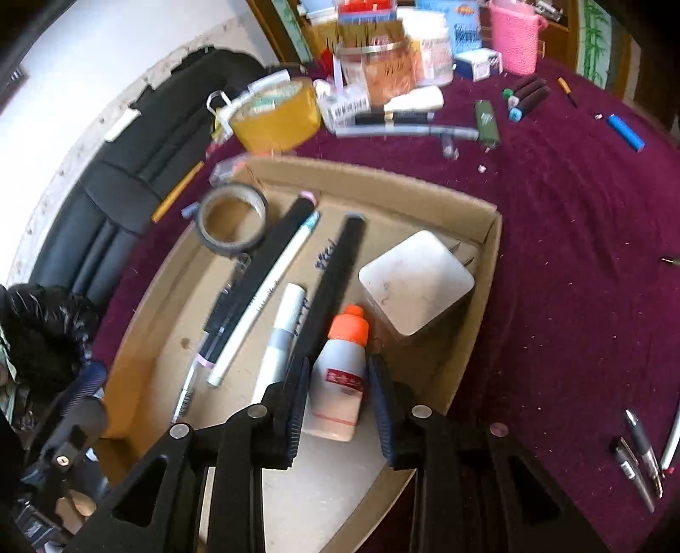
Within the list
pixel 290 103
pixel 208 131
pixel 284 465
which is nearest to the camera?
pixel 284 465

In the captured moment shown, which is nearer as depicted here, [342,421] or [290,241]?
[342,421]

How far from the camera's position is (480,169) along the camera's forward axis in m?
0.175

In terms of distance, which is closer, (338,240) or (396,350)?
(396,350)

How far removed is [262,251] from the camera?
0.583 feet

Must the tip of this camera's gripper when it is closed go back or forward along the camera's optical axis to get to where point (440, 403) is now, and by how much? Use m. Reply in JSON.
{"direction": "back", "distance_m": 0.029}

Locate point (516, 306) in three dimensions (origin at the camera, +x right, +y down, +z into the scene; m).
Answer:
(0.110, 0.008, 0.132)

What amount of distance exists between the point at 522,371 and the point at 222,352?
7.36 inches

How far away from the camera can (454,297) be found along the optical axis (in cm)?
12.0

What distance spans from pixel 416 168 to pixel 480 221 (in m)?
0.091

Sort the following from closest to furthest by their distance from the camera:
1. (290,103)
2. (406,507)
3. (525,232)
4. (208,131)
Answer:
(406,507), (525,232), (290,103), (208,131)

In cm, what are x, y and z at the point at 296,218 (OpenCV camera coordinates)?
(-2.8, -5.5, 18.5)

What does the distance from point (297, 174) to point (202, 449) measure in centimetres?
18.5

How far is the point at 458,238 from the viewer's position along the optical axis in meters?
0.148

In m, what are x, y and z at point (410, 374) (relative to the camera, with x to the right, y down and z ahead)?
(0.040, 0.044, 0.132)

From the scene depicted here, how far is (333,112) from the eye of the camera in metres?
0.218

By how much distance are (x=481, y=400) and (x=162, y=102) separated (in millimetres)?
1319

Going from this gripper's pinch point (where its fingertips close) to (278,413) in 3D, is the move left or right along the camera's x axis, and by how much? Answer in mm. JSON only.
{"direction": "left", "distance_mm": 20}

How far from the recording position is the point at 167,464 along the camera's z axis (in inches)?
2.04

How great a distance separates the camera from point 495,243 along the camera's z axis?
113mm

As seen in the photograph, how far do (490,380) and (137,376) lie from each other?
266 millimetres

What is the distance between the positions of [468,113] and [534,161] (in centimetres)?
9.2

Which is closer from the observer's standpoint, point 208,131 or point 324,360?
point 324,360

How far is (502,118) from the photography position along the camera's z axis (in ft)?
0.632

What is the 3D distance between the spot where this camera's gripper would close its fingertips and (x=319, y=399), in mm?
22

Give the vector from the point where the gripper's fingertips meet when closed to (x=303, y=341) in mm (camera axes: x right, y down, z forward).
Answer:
(-19, -9, 15)

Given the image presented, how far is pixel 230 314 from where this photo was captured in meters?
0.165
